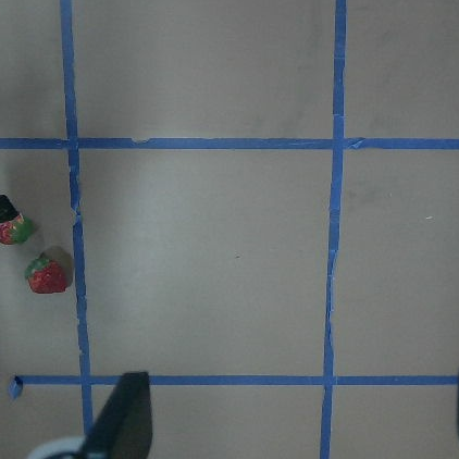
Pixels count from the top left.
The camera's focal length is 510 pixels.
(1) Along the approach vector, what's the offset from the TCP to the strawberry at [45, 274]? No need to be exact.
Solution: 0.29 metres
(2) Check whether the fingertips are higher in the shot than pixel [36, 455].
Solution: yes
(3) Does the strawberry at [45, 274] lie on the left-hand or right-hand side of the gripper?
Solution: left
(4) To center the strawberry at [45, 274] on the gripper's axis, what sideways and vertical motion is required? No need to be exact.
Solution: 0.21 metres left, then 0.04 metres down
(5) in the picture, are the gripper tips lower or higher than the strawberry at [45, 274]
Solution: lower
